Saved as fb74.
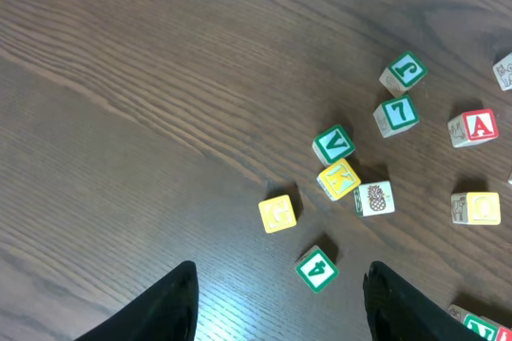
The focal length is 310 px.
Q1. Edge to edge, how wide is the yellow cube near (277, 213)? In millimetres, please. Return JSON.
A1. {"value_mm": 31}

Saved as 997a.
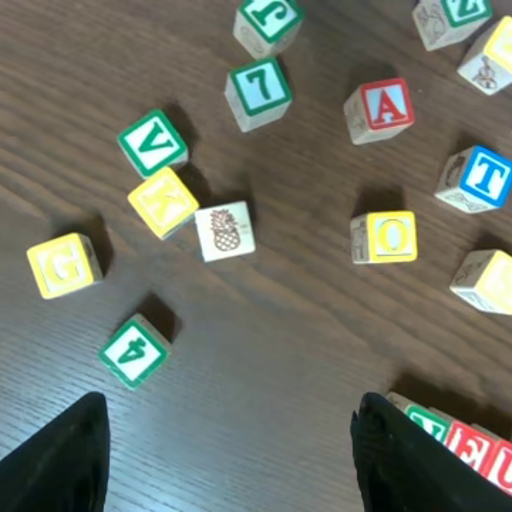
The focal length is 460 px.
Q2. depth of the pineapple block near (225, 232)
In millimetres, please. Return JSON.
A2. {"value_mm": 266}

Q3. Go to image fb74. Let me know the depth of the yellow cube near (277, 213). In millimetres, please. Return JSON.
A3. {"value_mm": 292}

